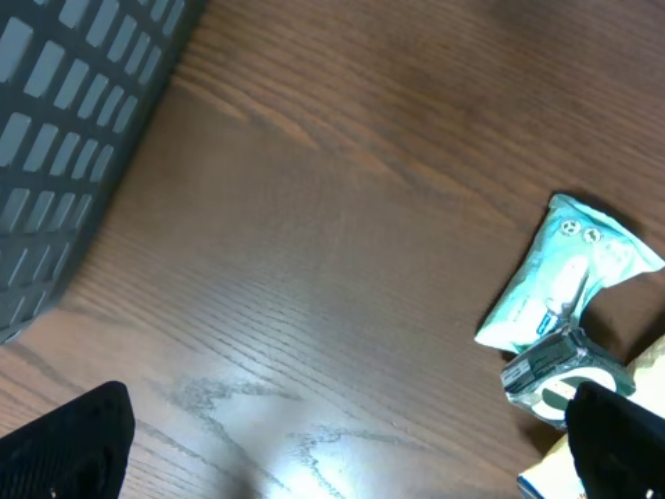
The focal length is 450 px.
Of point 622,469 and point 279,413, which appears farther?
point 279,413

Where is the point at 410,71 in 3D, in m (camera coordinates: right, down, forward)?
(0.059, -0.133, 0.335)

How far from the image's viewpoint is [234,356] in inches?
13.64

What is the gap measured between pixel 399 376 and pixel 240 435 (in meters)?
0.131

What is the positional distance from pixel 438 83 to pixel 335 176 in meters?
0.104

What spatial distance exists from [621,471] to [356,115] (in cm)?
30.0

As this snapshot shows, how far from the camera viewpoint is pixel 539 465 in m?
0.301

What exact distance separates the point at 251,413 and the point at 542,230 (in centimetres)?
25.9

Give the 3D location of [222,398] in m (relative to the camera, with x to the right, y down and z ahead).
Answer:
(-0.085, 0.115, 0.348)

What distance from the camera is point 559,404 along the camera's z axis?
30.1 centimetres

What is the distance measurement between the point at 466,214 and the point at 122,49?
0.249 metres

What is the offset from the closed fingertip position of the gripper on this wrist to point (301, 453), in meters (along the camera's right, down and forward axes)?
(-0.026, 0.124, 0.251)

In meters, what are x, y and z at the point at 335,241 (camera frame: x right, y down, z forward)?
(0.003, -0.006, 0.341)

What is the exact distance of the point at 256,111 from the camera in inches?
13.42

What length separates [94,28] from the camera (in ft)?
0.723

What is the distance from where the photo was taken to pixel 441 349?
34.0 cm

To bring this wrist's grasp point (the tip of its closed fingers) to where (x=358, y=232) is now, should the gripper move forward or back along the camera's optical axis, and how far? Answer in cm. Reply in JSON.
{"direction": "forward", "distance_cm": 24.5}

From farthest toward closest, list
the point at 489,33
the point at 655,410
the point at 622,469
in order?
the point at 489,33 → the point at 655,410 → the point at 622,469

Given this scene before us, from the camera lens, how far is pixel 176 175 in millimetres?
345

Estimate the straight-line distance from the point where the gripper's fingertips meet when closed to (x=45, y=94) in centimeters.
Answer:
20.5

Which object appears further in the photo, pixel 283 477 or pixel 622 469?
pixel 283 477

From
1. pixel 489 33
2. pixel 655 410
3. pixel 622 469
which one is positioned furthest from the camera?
pixel 489 33

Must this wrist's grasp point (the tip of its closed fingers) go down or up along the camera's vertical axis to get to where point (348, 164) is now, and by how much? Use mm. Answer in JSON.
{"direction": "up", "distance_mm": 98}

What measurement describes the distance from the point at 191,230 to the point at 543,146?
0.273 m

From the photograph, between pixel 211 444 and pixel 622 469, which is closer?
pixel 622 469

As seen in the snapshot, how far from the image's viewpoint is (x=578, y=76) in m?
0.330

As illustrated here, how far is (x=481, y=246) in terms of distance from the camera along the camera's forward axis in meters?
0.336
